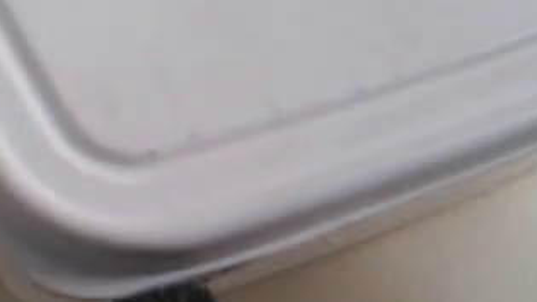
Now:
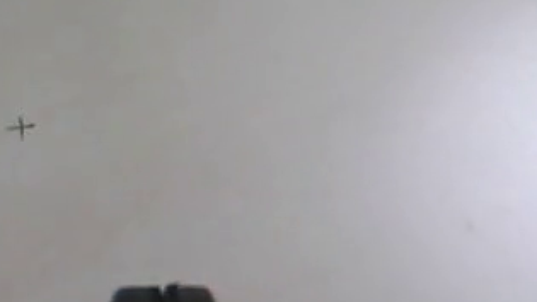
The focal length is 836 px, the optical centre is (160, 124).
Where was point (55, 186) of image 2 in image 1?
out of view
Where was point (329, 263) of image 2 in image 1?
out of view
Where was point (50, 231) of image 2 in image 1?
out of view
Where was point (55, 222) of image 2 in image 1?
out of view
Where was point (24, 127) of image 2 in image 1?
out of view
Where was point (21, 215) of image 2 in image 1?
out of view
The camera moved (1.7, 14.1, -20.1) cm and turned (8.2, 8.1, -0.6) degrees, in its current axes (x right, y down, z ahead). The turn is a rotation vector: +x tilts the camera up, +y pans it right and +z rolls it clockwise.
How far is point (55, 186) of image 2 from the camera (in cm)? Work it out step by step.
In image 1: out of view, so can't triangulate
Depth: about 29.0 cm
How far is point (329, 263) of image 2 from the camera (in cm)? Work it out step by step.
In image 1: out of view, so can't triangulate
Depth: about 30.8 cm
